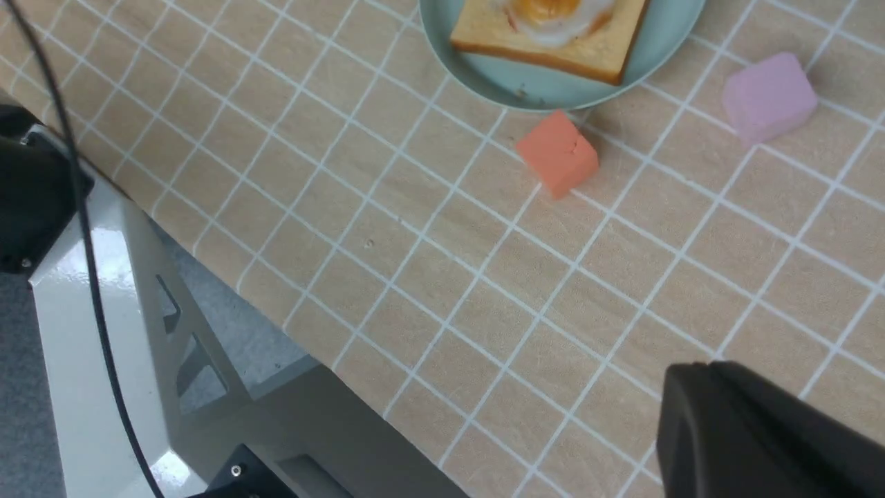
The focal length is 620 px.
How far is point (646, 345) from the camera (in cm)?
38.8
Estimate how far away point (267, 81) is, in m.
0.49
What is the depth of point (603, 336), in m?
0.40
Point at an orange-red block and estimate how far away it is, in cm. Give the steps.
Location: (556, 154)
Edge pixels: (536, 126), (582, 183)
Span in the image = √((582 - 536)² + (183 - 126)²) = 73 px
True span ≈ 4.7 cm
Distance from the camera = focal length · true span / span in the image = 620 · 4.7 / 73 = 39.9 cm
